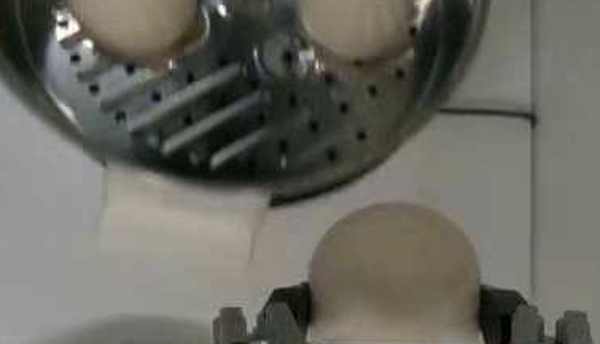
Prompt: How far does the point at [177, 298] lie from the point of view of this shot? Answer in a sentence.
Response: I'd estimate 472 mm.

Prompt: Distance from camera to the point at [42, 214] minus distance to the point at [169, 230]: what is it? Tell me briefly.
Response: 187 mm behind.

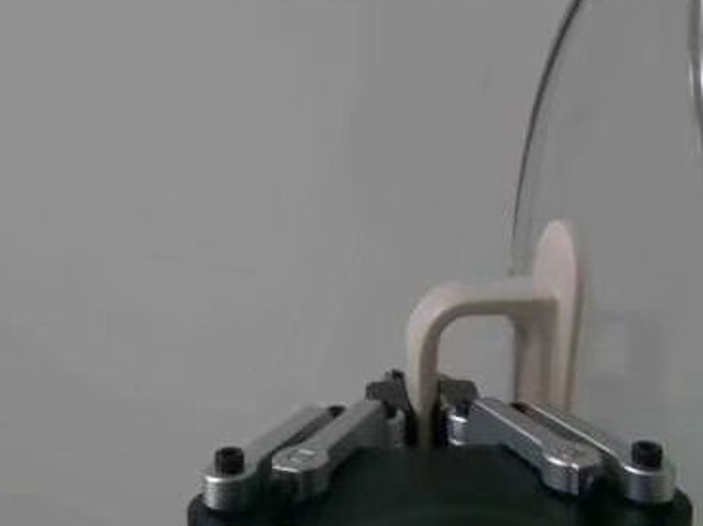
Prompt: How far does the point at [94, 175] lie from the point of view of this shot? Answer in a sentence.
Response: I'd estimate 610 mm.

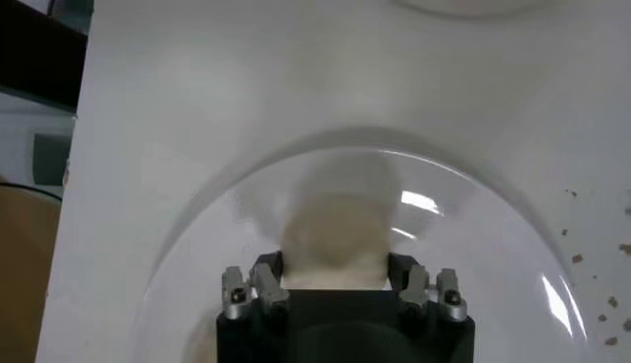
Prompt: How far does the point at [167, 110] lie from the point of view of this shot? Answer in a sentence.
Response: I'd estimate 260 mm.

